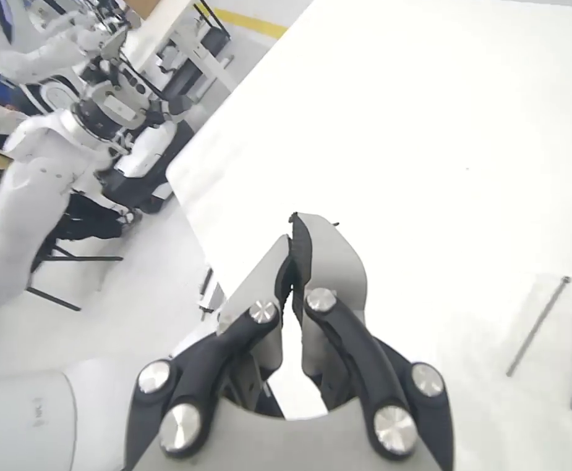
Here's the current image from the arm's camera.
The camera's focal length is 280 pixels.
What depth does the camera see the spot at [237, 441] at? approximately 58 mm
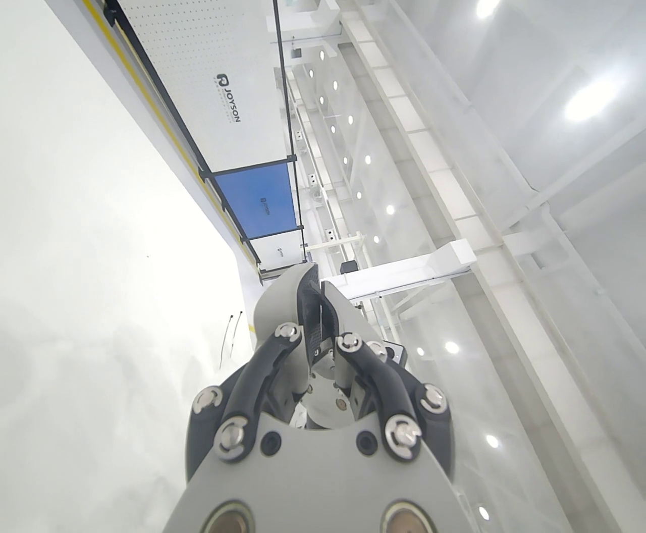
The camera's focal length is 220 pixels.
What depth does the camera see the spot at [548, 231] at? approximately 2451 mm
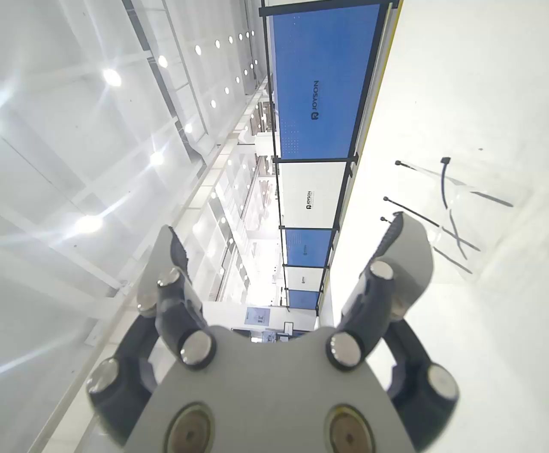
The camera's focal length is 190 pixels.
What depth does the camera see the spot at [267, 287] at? approximately 5674 mm
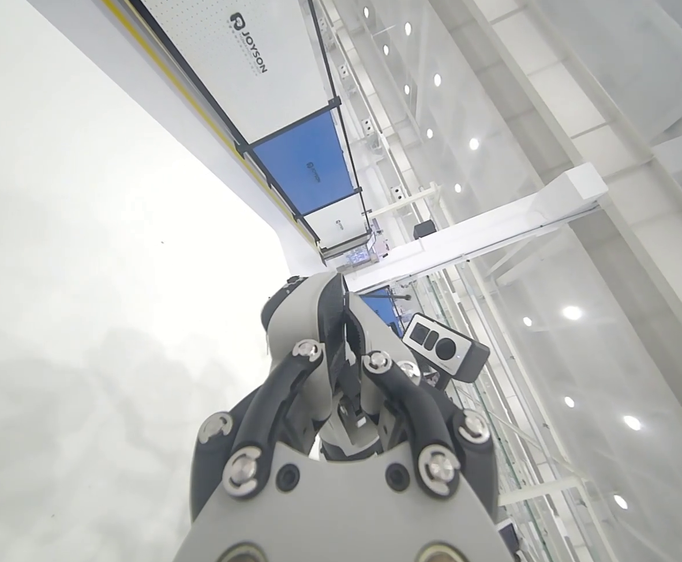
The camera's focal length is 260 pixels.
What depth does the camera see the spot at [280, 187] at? approximately 2343 mm
